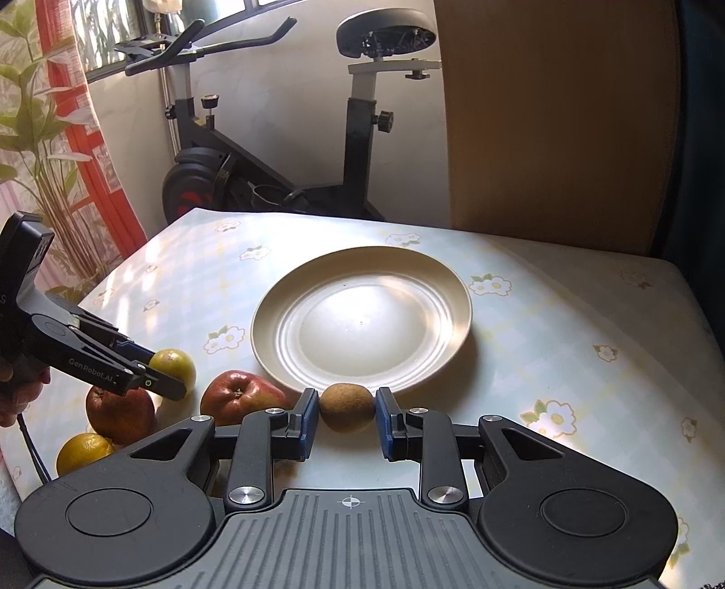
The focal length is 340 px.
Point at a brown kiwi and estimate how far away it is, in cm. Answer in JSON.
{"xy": [348, 407], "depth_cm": 12.8}
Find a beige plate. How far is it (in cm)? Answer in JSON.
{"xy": [363, 317], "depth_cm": 31.8}
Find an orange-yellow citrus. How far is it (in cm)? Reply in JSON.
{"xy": [84, 453], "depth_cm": 18.8}
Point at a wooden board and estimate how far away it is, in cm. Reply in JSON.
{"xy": [558, 123], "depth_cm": 29.2}
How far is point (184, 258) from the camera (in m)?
0.48
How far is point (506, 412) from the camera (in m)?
0.22
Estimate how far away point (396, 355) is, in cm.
27.7
